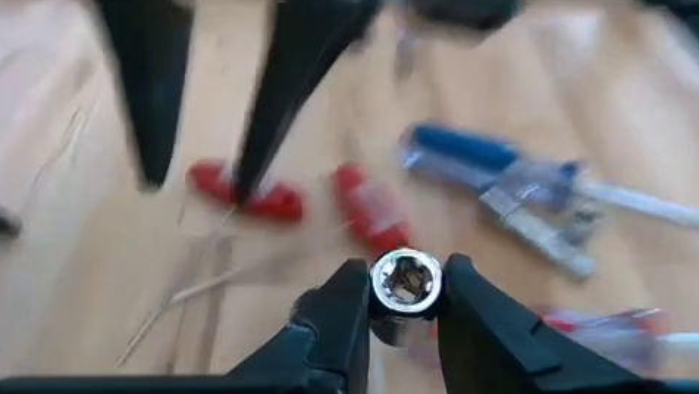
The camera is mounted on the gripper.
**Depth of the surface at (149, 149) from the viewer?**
16.3 centimeters.

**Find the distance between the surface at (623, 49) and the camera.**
40.9 centimeters.

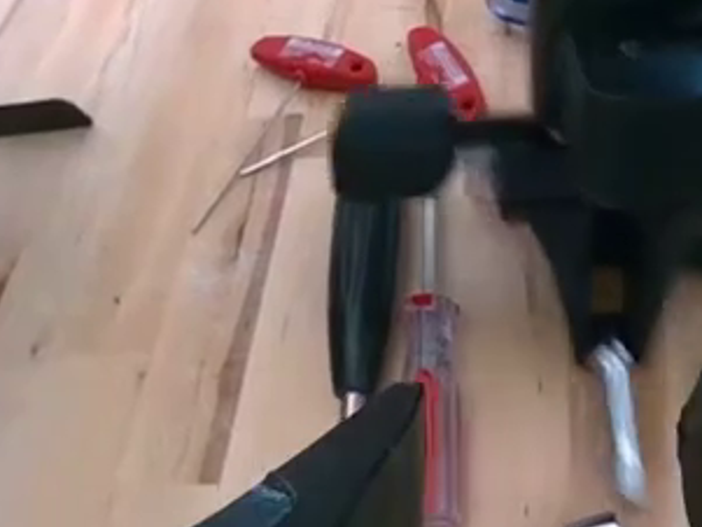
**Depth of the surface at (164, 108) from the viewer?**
43.6 centimeters.

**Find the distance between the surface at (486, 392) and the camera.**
28.8 centimeters.

